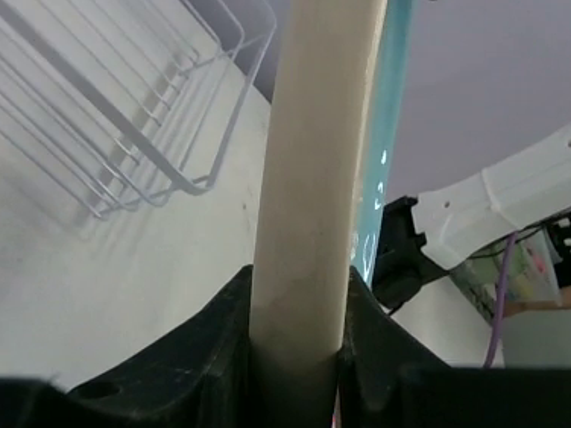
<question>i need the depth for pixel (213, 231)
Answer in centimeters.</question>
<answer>I'd say 57.9 centimeters.</answer>
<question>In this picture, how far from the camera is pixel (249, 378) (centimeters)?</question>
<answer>9.9 centimeters, roughly.</answer>
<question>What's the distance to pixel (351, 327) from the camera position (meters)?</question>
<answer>Around 0.101 meters.</answer>
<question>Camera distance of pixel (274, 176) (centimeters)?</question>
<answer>9.7 centimeters or so.</answer>
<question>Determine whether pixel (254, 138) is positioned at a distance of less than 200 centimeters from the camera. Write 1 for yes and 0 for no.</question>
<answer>1</answer>
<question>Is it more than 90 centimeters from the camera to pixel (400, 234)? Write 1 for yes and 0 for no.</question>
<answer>0</answer>
